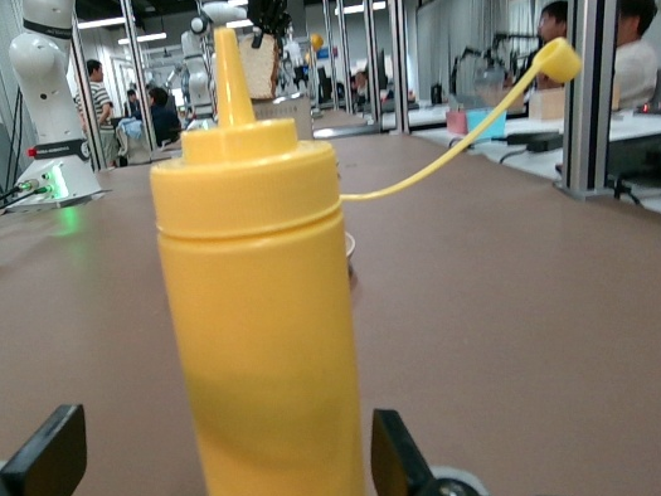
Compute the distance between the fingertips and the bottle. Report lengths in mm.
45 millimetres.
